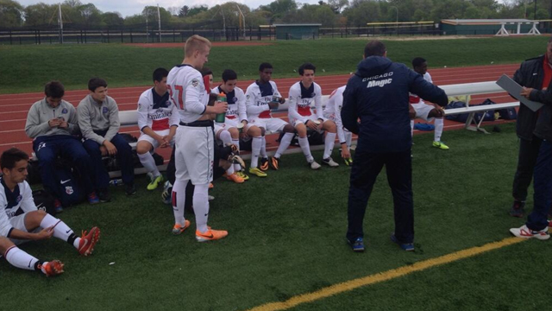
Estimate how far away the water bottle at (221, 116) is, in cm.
481.6
